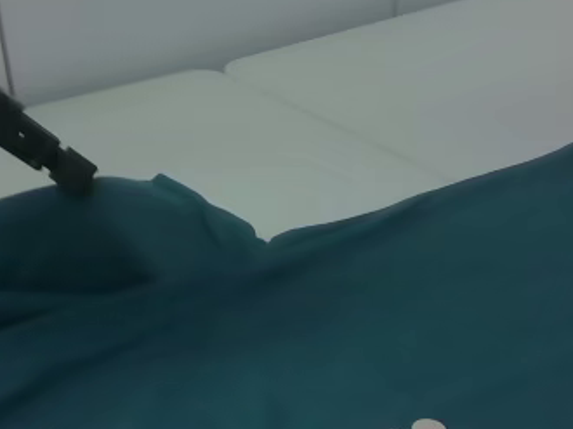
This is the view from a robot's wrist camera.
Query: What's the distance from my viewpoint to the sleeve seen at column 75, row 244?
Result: Maybe 550mm.
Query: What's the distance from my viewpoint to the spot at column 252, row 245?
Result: Maybe 599mm.
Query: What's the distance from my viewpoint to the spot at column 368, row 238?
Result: Maybe 609mm.
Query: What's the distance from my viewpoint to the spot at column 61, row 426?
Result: Maybe 460mm.
